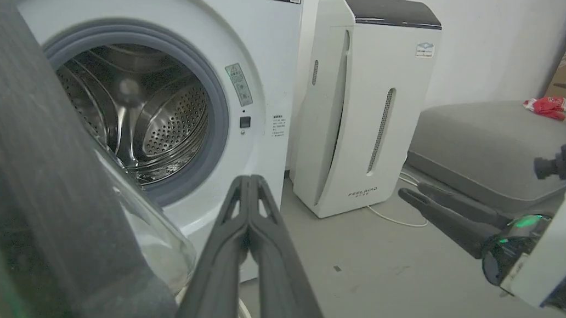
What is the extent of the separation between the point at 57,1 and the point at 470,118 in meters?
1.514

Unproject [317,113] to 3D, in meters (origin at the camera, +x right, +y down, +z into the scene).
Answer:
(0.118, -0.162, 0.984)

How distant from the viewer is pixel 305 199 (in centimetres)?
111.6

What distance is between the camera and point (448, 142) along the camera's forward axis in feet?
4.279

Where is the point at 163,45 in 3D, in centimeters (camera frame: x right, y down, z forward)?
(-18.6, -17.8, 40.4)

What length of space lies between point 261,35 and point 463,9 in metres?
1.298

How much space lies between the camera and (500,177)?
1.138 m

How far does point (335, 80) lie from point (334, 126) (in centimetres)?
15.3

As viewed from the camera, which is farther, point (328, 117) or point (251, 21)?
point (328, 117)

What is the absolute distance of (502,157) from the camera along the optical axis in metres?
1.126

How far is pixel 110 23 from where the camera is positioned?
0.362 meters

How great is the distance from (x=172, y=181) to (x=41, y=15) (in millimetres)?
333

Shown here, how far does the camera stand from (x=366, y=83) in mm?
837

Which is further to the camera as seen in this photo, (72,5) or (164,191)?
(164,191)

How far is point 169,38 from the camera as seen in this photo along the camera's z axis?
404 mm

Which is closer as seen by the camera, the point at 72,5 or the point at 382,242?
the point at 72,5

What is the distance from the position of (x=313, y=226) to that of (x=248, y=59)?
2.323 feet

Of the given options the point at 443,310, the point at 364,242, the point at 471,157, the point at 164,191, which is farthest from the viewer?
the point at 471,157

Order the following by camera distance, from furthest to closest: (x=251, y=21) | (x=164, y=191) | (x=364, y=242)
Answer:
(x=364, y=242) > (x=164, y=191) > (x=251, y=21)

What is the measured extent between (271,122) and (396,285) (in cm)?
64.1

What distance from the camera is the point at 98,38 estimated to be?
36.0 centimetres

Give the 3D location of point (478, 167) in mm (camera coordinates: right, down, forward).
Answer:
(827, 37, 1204)

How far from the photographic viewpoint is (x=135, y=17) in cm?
37.2
